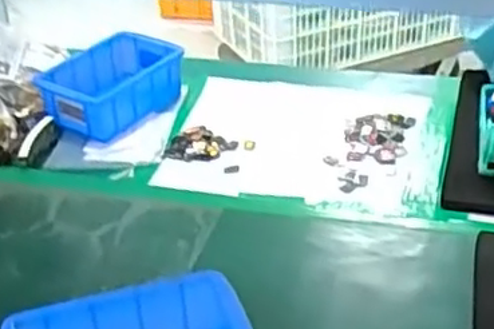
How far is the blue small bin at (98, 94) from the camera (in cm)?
84.2
